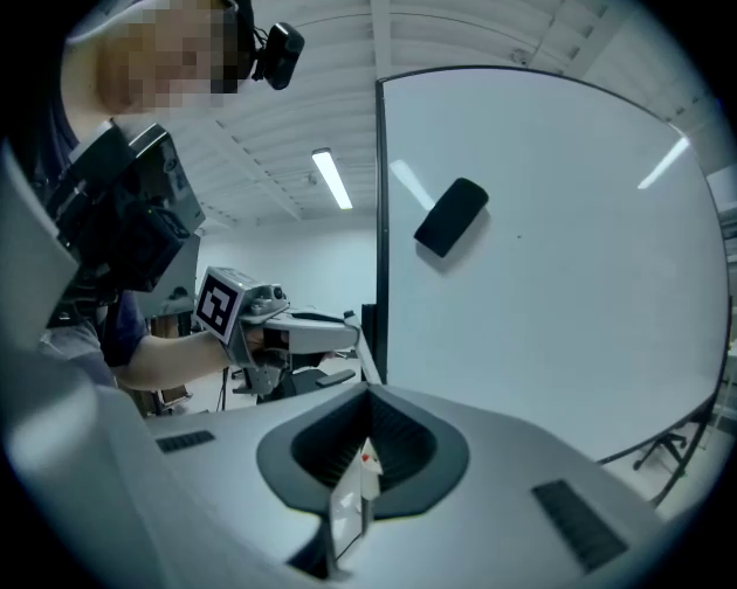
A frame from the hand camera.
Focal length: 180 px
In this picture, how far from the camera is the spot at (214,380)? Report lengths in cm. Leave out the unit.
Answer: 191
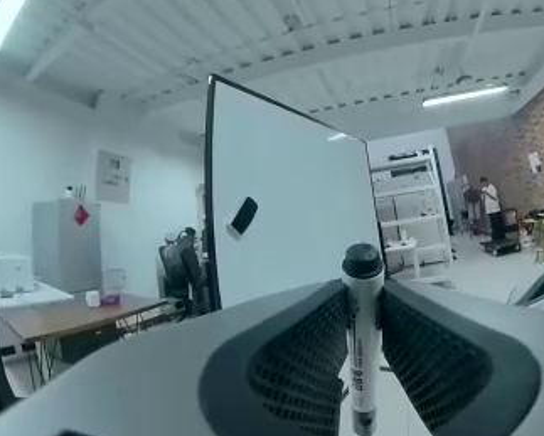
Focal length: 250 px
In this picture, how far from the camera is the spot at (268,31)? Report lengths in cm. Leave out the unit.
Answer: 199
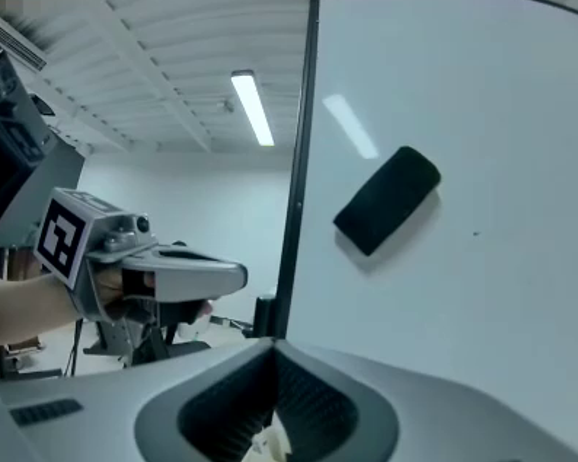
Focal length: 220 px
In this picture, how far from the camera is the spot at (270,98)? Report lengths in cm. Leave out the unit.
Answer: 230
